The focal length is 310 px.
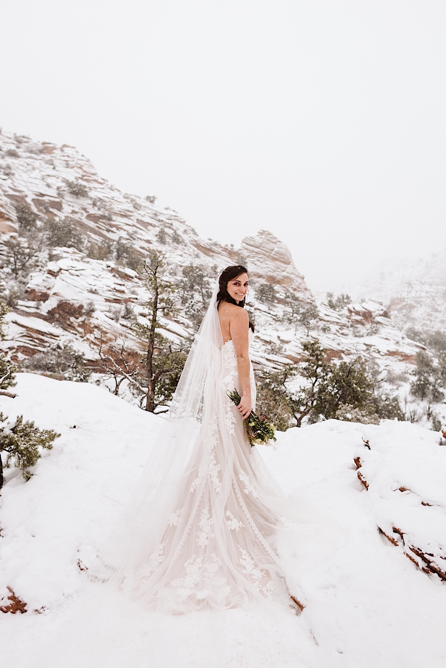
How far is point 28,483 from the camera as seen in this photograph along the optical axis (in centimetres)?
332

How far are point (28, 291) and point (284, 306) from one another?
2405 centimetres

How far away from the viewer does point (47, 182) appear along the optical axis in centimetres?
3406

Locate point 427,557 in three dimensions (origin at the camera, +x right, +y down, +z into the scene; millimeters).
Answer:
(1415, 1546, 2107)

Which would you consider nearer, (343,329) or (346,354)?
(346,354)

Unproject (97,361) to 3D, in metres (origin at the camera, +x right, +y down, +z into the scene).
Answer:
(-6.34, 1.40, 15.39)

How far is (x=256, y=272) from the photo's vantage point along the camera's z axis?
4106 centimetres

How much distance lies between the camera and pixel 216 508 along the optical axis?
2627 millimetres

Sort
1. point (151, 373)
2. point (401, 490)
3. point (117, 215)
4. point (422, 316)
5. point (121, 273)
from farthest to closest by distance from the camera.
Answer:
point (422, 316)
point (117, 215)
point (121, 273)
point (151, 373)
point (401, 490)

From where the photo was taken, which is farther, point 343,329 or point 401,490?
point 343,329

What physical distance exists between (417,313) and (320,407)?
157ft

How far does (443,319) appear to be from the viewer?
4734 centimetres

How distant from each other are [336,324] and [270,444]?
30579 millimetres

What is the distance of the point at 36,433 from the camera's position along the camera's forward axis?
356cm

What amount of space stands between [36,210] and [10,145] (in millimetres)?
19059

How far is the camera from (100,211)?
3459cm

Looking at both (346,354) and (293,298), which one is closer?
(346,354)

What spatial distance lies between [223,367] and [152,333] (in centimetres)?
764

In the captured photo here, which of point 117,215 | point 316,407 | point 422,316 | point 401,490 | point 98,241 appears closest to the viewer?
point 401,490

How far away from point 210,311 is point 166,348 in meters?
12.7

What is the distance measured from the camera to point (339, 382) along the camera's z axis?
15211 mm

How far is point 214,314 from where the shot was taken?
3.05 m

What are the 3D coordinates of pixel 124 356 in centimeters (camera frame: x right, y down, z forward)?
(-514, 119, 1591)
